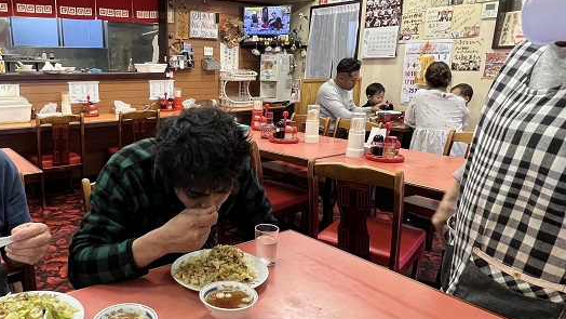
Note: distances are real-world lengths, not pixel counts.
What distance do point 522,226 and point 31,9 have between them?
5753mm

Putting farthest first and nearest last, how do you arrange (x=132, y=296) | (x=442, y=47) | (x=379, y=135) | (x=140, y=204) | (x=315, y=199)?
(x=442, y=47) → (x=379, y=135) → (x=315, y=199) → (x=140, y=204) → (x=132, y=296)

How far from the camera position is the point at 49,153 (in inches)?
188

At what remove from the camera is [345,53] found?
7104 mm

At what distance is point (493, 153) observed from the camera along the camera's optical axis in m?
1.60

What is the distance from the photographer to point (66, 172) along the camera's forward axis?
17.3ft

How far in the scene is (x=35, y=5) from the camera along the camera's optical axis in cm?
510

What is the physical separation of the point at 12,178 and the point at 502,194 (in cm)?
166

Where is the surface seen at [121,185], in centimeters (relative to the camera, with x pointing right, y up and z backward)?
(-58, -9, -144)

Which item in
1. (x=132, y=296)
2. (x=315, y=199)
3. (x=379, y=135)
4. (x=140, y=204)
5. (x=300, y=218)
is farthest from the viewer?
(x=300, y=218)

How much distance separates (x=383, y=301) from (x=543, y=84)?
86 cm

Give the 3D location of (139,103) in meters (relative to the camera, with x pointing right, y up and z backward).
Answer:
(-2.15, 0.83, -6.11)

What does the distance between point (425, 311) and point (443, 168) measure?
2.24 metres

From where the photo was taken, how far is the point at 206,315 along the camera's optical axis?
118cm

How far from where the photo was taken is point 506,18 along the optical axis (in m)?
5.56

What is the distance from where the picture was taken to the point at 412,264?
292cm

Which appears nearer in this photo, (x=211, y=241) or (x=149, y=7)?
(x=211, y=241)

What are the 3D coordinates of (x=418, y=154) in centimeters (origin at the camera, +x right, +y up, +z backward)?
(107, 3, -389)

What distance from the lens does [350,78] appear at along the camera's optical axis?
5.76 metres

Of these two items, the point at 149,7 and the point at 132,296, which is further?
the point at 149,7

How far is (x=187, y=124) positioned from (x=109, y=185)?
372 mm

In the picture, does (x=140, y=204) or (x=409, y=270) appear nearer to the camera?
(x=140, y=204)

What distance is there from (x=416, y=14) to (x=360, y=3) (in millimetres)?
953
